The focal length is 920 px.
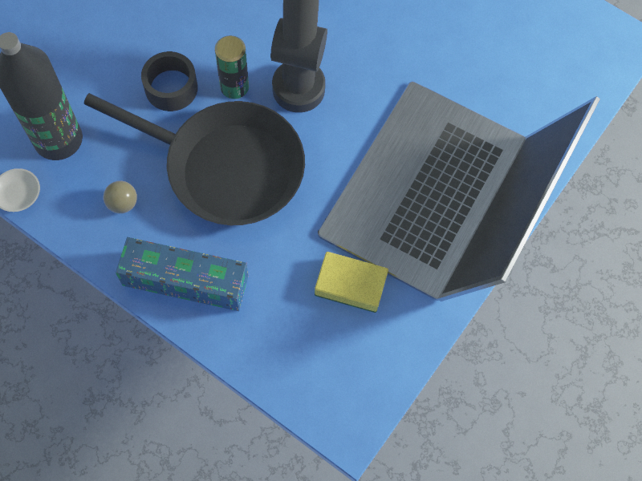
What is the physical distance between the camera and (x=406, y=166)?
5.393 ft

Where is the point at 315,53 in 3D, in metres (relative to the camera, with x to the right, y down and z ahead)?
(-0.009, -0.310, 1.530)

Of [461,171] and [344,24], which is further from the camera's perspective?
[344,24]

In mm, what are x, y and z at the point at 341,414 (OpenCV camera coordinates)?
(33, 282, 1492)

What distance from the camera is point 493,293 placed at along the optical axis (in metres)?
2.255

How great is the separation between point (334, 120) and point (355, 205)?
7.00 inches

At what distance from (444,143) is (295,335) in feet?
1.451

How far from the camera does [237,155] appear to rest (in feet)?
5.419

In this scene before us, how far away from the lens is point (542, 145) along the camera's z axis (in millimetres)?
1558

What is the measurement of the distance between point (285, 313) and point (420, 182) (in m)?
0.335

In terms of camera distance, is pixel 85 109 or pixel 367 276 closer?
pixel 367 276

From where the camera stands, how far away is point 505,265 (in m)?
1.368

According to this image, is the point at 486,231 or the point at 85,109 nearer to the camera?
the point at 486,231

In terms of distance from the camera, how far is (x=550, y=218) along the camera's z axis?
233.2 cm

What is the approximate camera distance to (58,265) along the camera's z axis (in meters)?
2.251

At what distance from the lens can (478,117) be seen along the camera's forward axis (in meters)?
1.684

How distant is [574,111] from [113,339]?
3.980 ft
